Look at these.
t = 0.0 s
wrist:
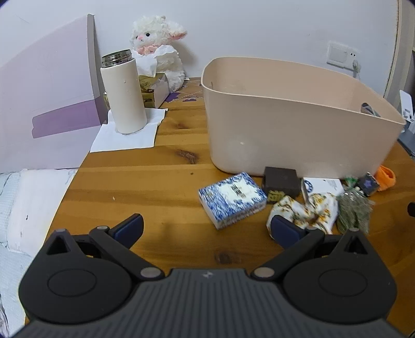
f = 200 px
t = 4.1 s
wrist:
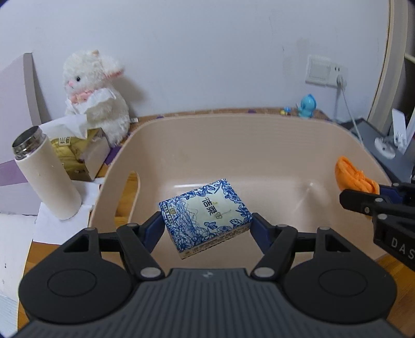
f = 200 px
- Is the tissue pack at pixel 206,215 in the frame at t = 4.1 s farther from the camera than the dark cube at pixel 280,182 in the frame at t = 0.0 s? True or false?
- false
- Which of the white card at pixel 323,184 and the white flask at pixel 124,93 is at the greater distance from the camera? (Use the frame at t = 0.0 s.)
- the white flask
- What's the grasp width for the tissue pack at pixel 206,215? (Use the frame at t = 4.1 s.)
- 62 mm
